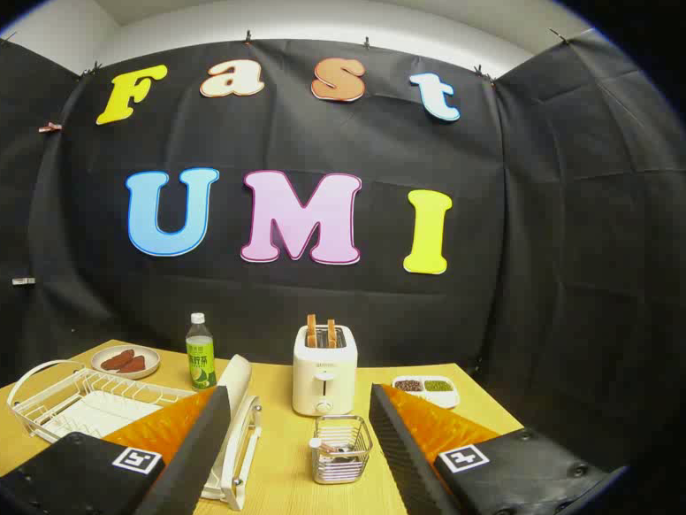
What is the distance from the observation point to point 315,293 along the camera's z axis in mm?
828

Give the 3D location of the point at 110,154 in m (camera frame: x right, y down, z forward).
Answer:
(-0.784, -0.437, 0.704)

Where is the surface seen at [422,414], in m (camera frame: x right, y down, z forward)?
(0.036, 0.075, 0.102)

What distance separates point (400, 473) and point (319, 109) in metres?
1.016

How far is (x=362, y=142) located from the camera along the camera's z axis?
34.26 inches

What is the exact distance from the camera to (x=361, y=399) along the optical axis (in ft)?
1.872

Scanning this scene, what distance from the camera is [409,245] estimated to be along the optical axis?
892 mm

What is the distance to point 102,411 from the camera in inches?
12.84

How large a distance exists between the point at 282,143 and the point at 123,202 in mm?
557

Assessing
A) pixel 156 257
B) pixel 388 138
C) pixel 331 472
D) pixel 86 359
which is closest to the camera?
pixel 331 472

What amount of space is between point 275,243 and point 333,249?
0.557 feet

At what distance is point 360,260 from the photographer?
85.8cm

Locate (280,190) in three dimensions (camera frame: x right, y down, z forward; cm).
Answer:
(-17.8, -22.6, 81.4)

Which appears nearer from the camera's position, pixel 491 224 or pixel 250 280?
pixel 250 280

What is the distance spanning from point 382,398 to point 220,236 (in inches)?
30.29

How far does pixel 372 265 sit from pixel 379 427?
76.0cm

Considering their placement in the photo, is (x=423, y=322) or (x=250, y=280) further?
(x=423, y=322)

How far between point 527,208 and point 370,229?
0.584 m

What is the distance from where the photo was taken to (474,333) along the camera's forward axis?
0.946m

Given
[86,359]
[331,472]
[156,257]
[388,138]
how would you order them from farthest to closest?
[388,138]
[156,257]
[86,359]
[331,472]

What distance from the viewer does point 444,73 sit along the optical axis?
36.83 inches

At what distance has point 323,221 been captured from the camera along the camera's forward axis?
837 mm

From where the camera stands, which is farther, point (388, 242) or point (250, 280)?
point (388, 242)
